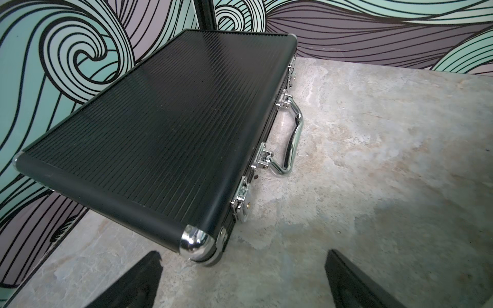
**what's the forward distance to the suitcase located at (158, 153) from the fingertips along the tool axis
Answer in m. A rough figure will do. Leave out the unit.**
0.07

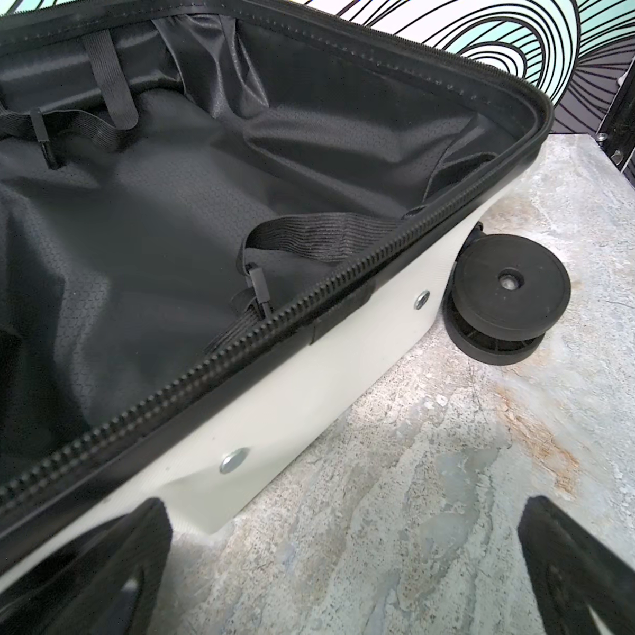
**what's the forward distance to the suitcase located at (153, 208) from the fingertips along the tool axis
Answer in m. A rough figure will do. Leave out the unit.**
0.20

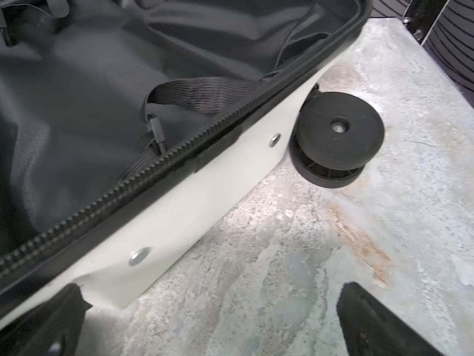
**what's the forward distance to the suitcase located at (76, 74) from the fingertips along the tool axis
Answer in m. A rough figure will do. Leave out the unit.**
0.20

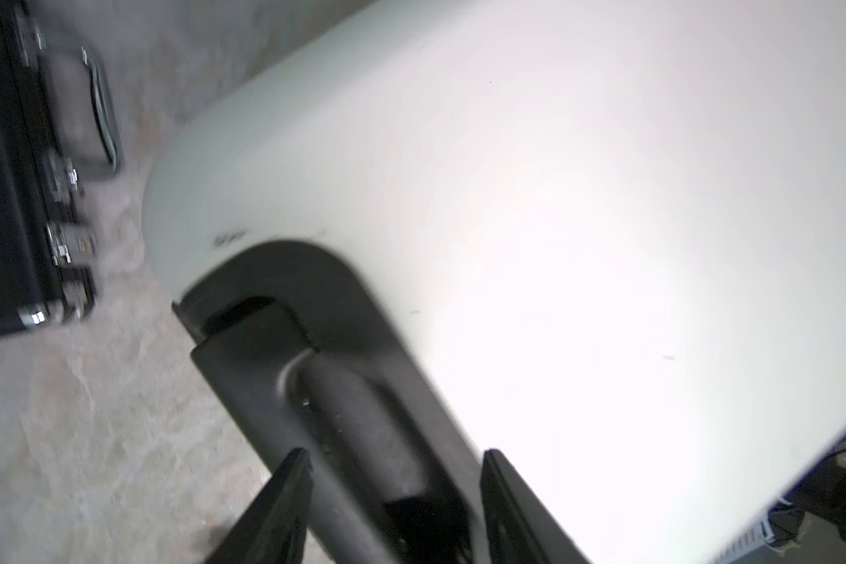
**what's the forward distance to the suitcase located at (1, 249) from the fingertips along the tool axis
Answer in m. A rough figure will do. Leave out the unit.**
0.14

